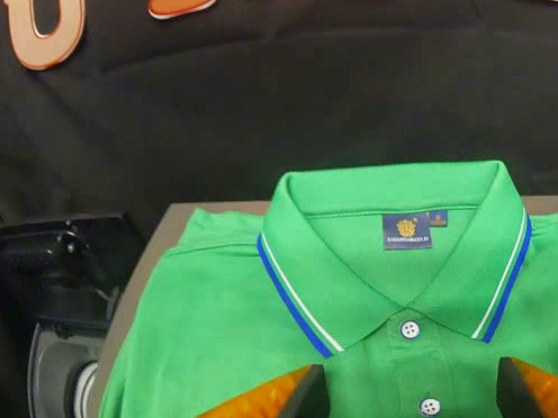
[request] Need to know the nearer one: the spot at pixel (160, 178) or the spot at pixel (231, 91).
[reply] spot at pixel (231, 91)
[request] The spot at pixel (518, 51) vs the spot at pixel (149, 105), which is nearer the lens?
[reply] spot at pixel (518, 51)
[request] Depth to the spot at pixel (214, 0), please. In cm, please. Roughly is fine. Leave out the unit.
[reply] 47
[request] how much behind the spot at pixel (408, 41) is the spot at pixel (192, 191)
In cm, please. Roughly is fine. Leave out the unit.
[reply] 28
